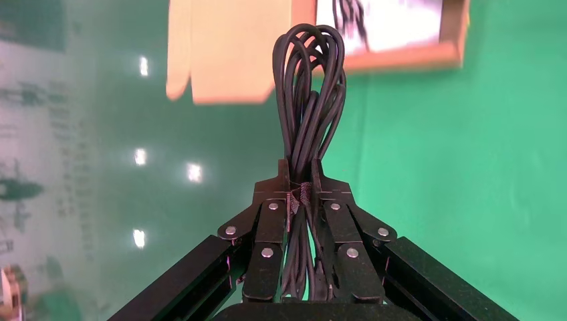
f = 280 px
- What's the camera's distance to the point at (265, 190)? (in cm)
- 13.2 centimeters
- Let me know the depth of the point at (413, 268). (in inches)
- 3.5 inches
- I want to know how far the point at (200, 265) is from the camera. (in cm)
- 8.8 centimeters
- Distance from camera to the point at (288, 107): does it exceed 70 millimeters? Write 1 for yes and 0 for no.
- 1
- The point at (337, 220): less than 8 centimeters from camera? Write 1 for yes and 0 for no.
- 0
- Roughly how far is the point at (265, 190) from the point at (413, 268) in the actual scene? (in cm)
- 6.7 centimeters
